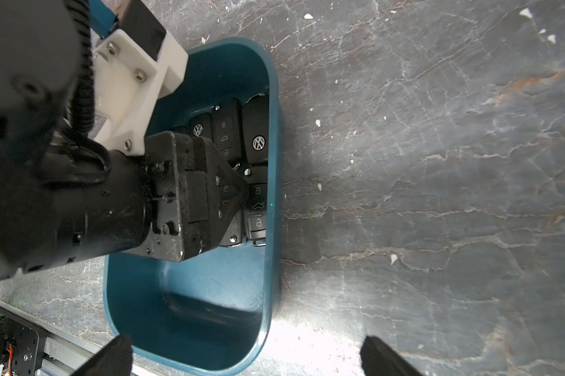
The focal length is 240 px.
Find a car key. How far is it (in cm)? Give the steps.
Location: (256, 107)
Opposite edges: (255, 95), (255, 165)
Apparent size = 165 - 95 = 70 px
Actual size ≈ 6.5 cm
Distance from the camera = focal length · actual size / apparent size = 240 · 6.5 / 70 = 22.3 cm
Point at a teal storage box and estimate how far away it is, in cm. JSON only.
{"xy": [193, 310], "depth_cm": 25.0}
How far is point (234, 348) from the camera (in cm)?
19.4
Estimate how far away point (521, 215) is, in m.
0.160
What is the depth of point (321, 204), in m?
0.214
